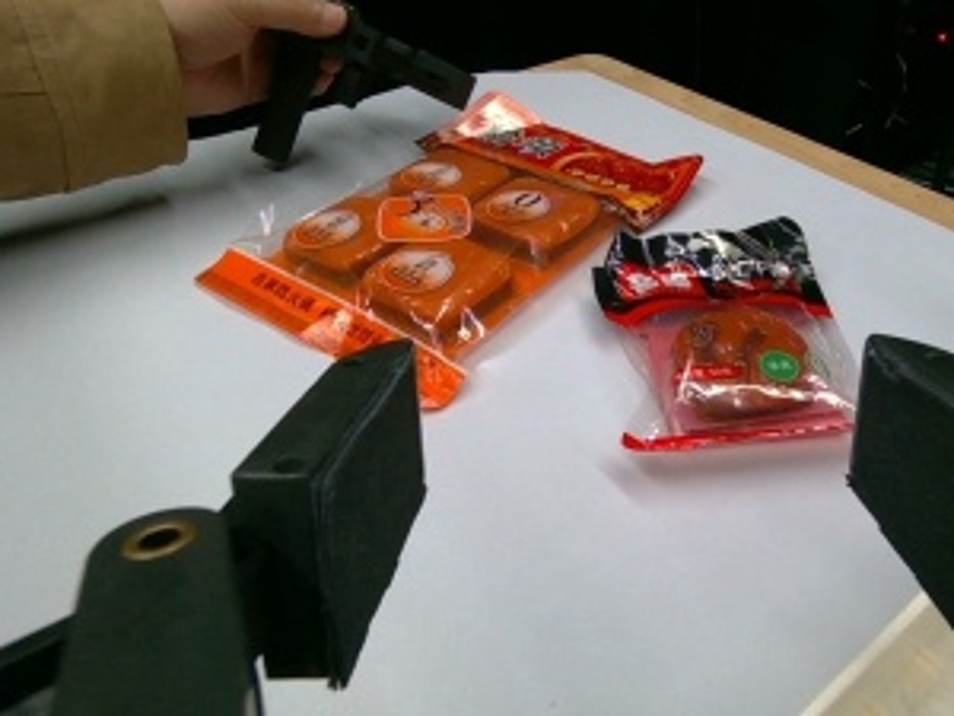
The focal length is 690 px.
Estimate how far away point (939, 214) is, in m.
0.457
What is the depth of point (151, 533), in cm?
6.3
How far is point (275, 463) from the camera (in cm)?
6.7
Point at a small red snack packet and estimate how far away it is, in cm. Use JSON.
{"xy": [710, 294], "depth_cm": 34.4}
